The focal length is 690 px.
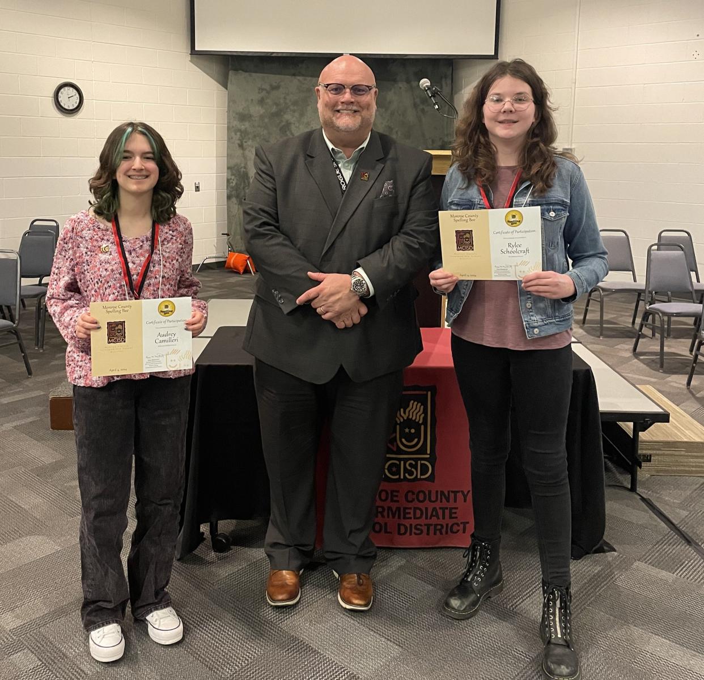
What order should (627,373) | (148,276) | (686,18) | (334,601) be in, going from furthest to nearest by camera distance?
(686,18) > (627,373) > (334,601) > (148,276)

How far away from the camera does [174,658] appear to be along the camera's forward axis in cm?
186

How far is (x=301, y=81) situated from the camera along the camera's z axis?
8.49 m

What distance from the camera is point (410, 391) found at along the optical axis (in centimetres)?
231

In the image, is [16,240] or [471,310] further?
[16,240]

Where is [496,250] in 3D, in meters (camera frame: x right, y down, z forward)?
(0.36, -0.22, 1.74)

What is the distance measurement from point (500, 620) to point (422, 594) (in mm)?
257

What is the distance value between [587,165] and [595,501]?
6.03 metres

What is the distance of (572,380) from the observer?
1.96 m

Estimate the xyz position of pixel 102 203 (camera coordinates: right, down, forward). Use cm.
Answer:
(-61, -33, 168)

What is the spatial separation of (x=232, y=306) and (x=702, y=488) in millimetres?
2717

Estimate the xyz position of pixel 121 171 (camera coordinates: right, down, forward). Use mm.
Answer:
(-556, -407, 1674)

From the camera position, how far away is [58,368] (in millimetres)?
4695

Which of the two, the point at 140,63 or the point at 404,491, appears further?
the point at 140,63

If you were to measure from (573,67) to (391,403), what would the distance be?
21.9 feet

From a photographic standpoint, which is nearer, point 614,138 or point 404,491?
point 404,491

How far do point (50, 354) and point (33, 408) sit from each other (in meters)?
1.24

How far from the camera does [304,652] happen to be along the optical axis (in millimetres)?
1898

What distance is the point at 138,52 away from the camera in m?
7.68

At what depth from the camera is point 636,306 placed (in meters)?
5.95

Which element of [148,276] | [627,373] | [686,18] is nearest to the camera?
[148,276]

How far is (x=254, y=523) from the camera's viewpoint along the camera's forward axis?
2625 millimetres

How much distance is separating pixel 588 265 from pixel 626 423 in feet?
5.06
